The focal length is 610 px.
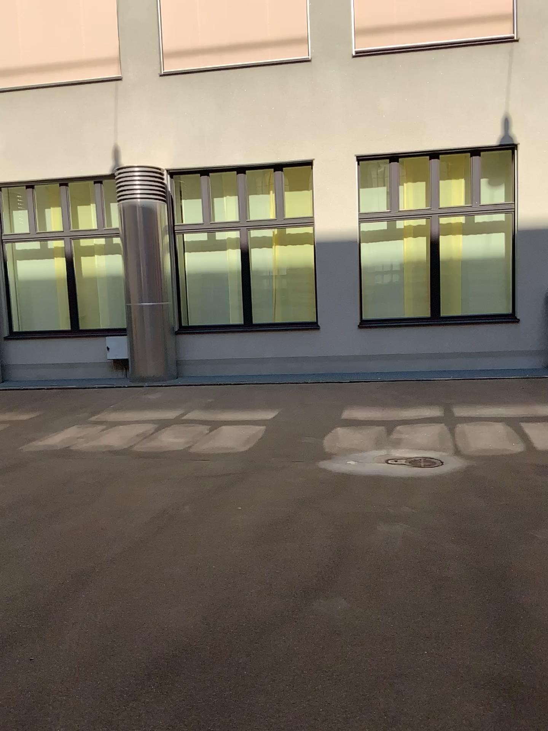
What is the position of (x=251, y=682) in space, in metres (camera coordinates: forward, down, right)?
(2.24, 1.17, -0.09)

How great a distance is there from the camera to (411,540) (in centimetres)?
359

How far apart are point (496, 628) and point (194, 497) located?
8.28 feet

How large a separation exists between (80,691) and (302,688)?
0.81m

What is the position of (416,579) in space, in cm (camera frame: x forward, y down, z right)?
(305, 108, 71)

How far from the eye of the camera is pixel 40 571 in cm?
333

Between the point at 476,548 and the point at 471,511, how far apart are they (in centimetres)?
63

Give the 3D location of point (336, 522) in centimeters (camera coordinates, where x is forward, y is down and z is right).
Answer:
(393, 103, 40)

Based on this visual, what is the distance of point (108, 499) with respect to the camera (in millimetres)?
4543

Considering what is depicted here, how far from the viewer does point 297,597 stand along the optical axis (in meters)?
2.90

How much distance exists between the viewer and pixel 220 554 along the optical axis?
11.3 ft

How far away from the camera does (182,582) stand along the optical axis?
10.2 ft

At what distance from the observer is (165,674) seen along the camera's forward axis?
232 cm

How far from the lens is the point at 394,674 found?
2.27 metres

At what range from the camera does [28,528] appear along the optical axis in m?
4.00
